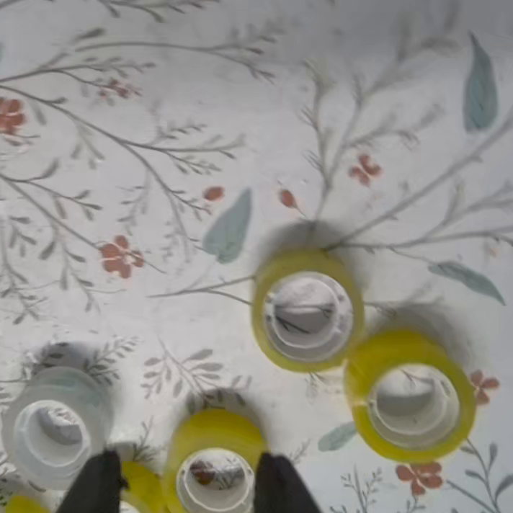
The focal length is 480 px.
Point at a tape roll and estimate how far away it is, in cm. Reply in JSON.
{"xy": [408, 388], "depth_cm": 21.6}
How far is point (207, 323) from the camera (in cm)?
22.0
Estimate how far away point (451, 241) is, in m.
0.20
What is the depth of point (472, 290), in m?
0.21
